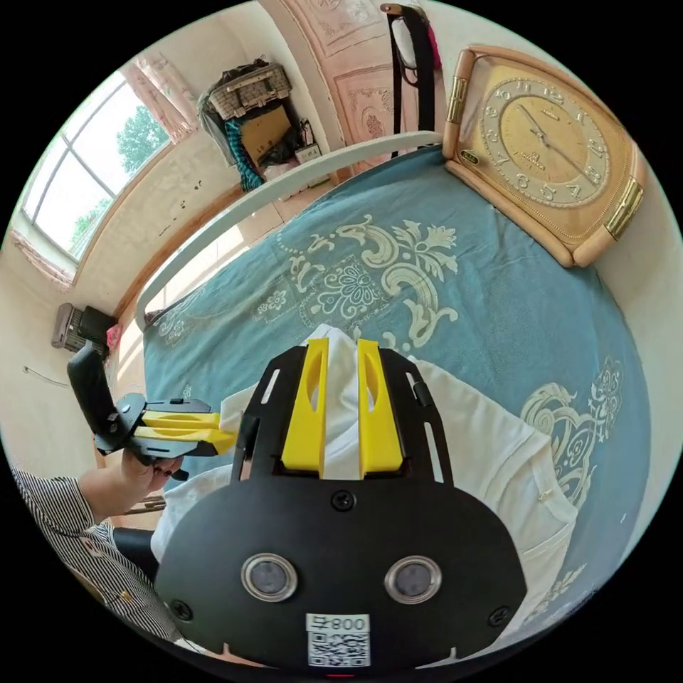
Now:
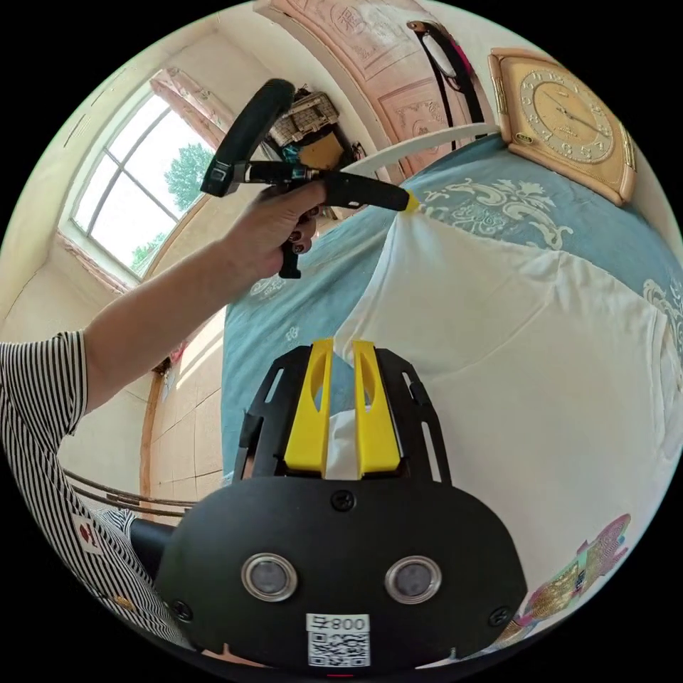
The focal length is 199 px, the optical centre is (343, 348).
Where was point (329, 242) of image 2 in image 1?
[219, 288]
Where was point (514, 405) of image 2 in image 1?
hidden
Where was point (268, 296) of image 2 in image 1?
[171, 342]
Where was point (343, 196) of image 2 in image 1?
moved
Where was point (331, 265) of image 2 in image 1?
[214, 324]
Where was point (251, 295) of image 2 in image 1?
[159, 335]
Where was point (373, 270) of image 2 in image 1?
[241, 344]
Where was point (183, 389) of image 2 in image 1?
[124, 379]
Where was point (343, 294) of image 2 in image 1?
[218, 365]
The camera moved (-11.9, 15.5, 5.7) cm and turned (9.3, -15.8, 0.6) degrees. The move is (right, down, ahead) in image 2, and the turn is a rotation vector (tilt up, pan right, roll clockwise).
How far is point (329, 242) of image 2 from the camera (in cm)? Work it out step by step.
Same point in image 1: (219, 288)
Lens distortion: too large to triangulate
Depth by eye ≈ 36.0 cm
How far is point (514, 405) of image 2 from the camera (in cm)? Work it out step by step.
Same point in image 1: hidden, so can't triangulate
Depth by eye ≈ 12.3 cm
